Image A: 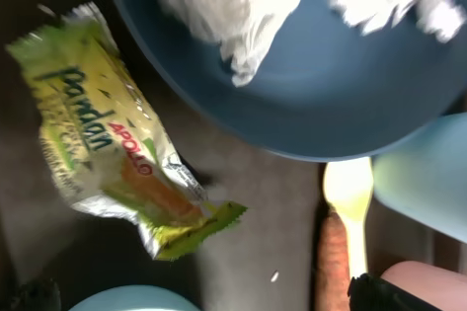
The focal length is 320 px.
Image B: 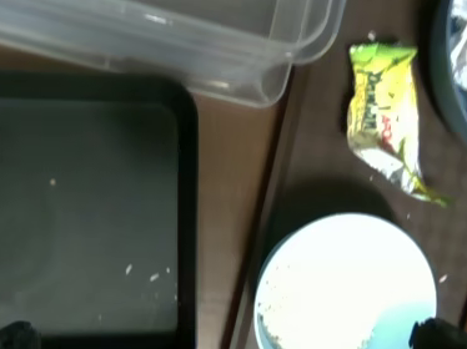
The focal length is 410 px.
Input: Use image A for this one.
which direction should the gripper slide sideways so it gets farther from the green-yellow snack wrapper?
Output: Right
